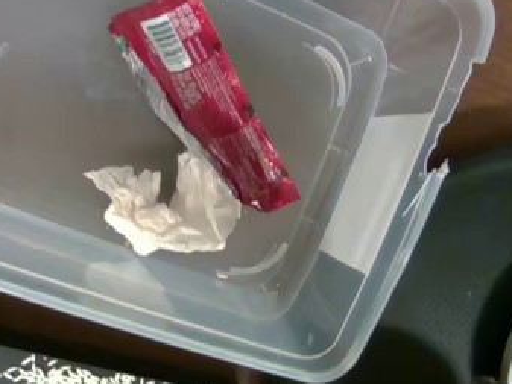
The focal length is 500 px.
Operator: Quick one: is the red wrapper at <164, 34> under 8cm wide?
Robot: yes
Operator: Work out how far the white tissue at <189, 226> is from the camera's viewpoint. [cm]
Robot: 27.3cm
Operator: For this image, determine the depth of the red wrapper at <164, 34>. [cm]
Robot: 27.0cm
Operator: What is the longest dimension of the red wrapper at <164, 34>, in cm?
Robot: 12.7cm
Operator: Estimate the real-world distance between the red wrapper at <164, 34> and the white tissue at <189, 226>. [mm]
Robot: 107mm
